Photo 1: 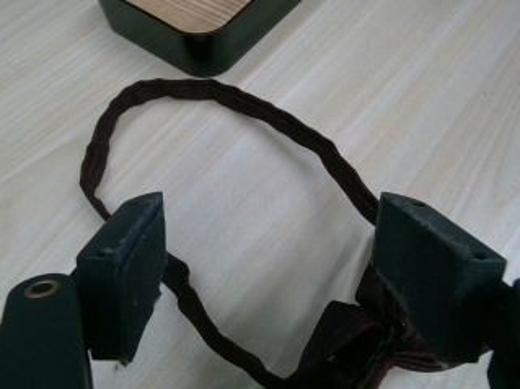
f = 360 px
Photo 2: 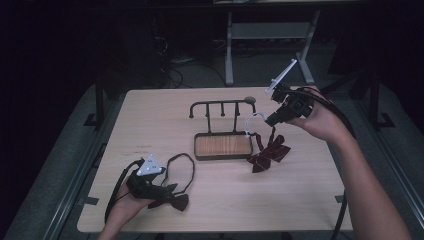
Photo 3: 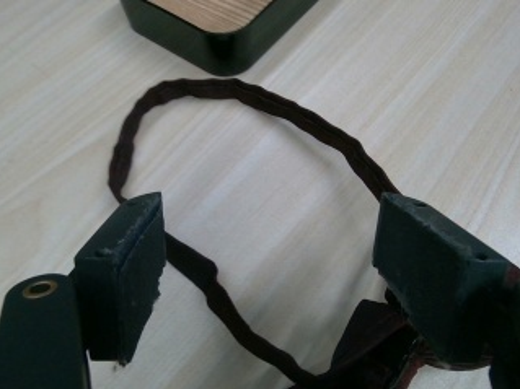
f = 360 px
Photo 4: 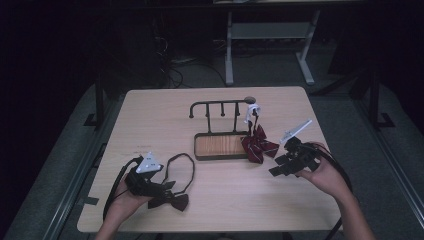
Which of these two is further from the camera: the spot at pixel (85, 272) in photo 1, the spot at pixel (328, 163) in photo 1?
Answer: the spot at pixel (328, 163) in photo 1
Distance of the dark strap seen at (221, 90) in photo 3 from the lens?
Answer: 0.193 m
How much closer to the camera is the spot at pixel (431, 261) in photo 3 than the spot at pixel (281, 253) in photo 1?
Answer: 0.079 m
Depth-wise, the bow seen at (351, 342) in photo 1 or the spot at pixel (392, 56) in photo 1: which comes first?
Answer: the bow seen at (351, 342) in photo 1
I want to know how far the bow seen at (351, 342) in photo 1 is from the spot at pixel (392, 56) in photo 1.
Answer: 0.171 m
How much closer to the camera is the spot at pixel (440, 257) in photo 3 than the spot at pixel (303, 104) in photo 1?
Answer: 0.120 m
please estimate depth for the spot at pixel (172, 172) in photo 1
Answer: 0.174 m
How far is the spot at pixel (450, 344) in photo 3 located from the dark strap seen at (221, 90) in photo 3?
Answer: 0.160 m
